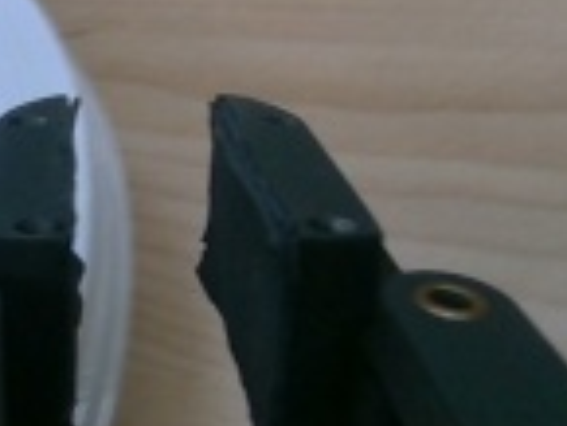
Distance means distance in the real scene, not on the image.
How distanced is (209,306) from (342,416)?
0.097m

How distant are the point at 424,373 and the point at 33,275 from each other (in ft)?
0.105

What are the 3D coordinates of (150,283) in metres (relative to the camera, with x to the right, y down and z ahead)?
(-0.028, 0.015, 0.182)

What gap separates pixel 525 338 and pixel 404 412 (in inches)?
0.44

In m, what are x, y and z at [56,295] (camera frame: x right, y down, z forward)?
(-0.020, 0.007, 0.073)

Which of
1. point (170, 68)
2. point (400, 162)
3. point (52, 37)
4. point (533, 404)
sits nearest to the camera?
point (533, 404)

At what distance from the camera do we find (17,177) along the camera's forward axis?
8.0 centimetres

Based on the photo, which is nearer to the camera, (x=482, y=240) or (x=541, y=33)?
(x=482, y=240)

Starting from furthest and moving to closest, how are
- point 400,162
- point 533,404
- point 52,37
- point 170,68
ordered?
point 170,68 > point 400,162 > point 52,37 > point 533,404

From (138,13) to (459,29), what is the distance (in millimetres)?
81

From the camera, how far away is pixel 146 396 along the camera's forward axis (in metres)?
0.169

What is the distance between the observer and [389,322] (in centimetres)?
7.5

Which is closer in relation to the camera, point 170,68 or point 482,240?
point 482,240

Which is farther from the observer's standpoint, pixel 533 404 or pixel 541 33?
pixel 541 33

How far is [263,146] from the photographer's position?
9.1cm

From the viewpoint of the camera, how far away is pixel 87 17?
0.229 m

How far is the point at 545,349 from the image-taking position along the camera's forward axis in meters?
0.073

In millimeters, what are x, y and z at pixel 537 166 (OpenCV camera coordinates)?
(48, -10, 183)

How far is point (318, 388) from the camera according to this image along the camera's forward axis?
0.266 feet

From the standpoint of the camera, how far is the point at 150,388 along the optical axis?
17.0 cm

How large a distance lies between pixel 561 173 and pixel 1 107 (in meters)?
0.109

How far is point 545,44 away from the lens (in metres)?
0.198
